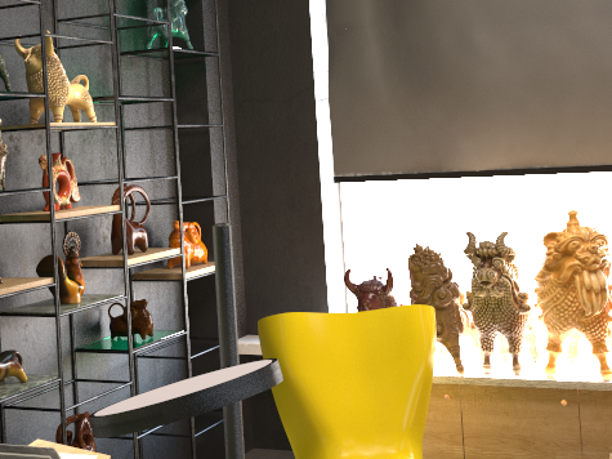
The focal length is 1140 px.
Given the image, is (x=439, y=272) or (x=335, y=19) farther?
(x=335, y=19)

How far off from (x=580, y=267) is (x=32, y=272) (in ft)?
6.82

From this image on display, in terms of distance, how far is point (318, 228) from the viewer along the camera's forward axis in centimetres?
560

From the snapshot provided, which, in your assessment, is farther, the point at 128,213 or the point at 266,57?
the point at 266,57

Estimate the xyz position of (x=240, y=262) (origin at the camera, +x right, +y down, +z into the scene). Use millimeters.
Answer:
(-329, 163, 5734)

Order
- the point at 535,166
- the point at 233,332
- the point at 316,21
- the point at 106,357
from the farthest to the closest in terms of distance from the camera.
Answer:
1. the point at 316,21
2. the point at 535,166
3. the point at 106,357
4. the point at 233,332

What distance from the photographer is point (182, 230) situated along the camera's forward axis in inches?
195

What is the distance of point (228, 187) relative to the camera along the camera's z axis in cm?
563

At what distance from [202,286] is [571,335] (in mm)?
1696

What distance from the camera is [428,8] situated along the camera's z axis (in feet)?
17.4

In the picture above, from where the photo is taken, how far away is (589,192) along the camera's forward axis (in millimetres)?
5424

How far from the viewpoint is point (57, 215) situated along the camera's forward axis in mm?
4055

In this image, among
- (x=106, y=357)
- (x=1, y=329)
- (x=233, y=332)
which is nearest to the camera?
(x=233, y=332)

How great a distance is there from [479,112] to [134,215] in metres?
1.63

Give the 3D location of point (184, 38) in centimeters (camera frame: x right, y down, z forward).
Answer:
(-56, -89, 523)

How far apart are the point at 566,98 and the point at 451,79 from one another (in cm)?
50

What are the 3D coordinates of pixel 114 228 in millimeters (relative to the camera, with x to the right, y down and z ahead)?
(-789, 1, 4668)

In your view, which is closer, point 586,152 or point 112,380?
point 112,380

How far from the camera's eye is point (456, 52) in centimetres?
526

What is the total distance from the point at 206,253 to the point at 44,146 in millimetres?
1134

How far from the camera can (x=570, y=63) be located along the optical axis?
5115 mm

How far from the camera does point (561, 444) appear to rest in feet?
15.3

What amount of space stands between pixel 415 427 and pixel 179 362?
162cm
